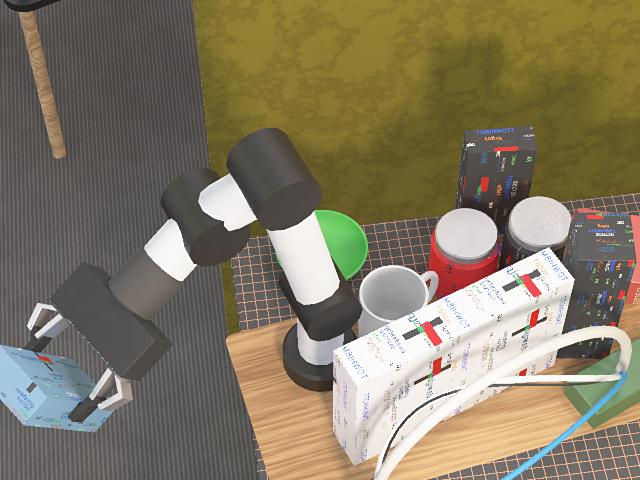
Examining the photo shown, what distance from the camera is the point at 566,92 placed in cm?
234.8

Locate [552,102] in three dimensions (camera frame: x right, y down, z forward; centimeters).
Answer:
(37.7, -22.3, 236.3)

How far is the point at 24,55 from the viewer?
326.3 cm

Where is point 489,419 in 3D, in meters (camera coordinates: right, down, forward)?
(0.212, 0.225, 1.823)

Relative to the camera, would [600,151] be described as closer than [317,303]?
No

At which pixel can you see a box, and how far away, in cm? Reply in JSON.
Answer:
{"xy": [45, 390], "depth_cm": 155.5}

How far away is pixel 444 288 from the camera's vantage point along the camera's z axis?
6.215ft

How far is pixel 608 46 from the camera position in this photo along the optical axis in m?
2.272

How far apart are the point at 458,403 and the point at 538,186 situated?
1061 millimetres

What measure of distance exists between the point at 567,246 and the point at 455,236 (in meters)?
0.150

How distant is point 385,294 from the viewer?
6.180 ft

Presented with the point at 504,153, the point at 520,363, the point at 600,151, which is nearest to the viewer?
the point at 520,363

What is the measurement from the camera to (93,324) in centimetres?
160.4

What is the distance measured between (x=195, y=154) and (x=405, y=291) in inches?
51.15

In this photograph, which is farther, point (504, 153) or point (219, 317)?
point (219, 317)

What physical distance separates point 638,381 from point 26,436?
130.6 cm

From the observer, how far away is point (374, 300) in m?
1.885

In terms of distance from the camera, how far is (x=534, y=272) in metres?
1.717
